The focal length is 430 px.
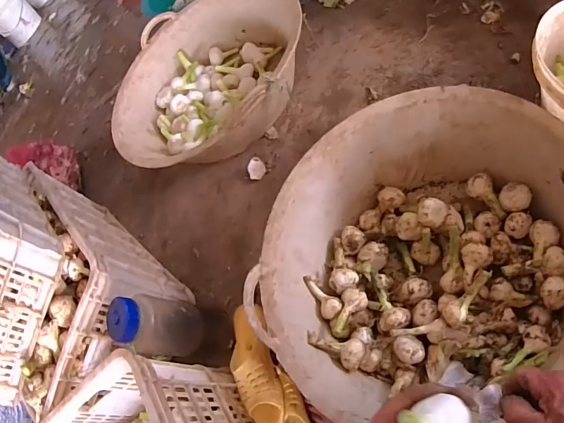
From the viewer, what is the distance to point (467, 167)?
27.77 inches

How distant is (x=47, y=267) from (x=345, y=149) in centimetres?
55.9

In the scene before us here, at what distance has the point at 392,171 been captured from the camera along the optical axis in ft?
2.503

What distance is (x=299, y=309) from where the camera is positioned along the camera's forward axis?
66.1 centimetres

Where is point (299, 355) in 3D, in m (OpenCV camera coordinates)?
(0.017, 0.204, 0.599)

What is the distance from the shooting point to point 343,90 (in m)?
0.936

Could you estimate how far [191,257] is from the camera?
974mm

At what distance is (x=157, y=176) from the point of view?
1.151 metres

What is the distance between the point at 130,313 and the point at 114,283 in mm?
79

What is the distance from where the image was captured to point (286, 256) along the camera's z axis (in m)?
0.680

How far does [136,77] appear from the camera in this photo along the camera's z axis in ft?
3.699

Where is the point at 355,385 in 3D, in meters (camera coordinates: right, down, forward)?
(0.099, 0.258, 0.603)

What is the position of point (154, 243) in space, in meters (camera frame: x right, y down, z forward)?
(-0.329, 0.075, 1.065)

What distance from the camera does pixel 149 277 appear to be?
2.734 feet
